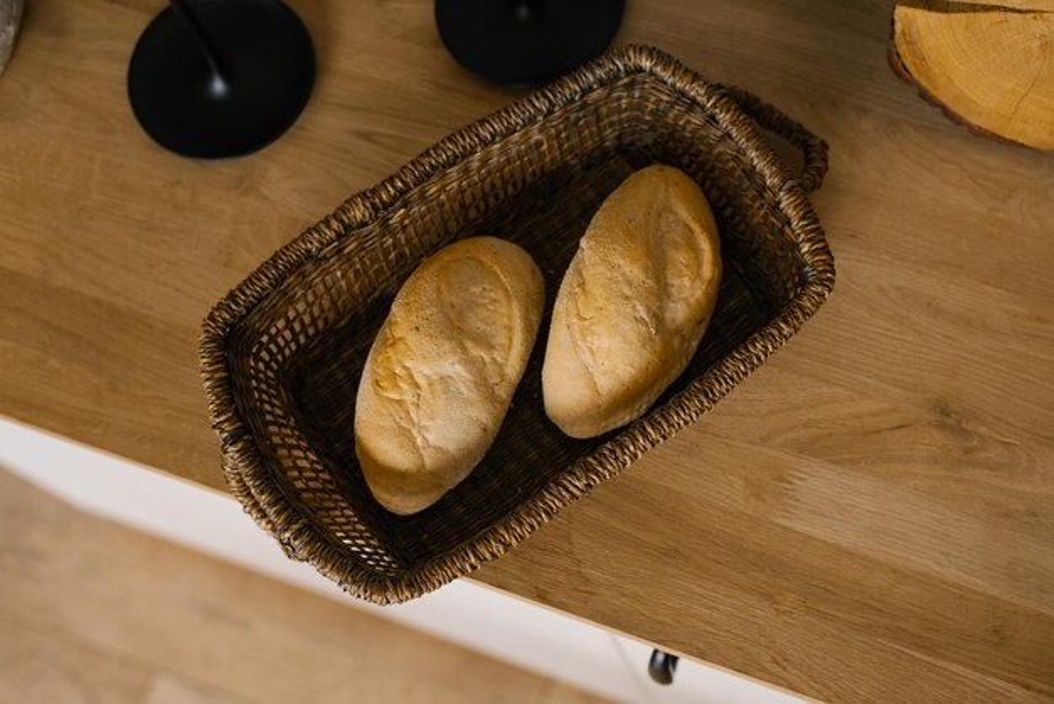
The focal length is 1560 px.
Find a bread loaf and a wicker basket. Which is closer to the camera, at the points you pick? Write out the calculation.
Bread loaf: pixel (447, 369), depth ≈ 90.7 cm
Wicker basket: pixel (539, 209), depth ≈ 99.9 cm
Compare the depths: 90.7 < 99.9
Answer: bread loaf
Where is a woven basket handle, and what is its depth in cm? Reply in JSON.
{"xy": [788, 133], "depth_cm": 94.7}
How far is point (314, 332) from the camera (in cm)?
95.5
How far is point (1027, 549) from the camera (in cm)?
93.7
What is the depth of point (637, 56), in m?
0.915
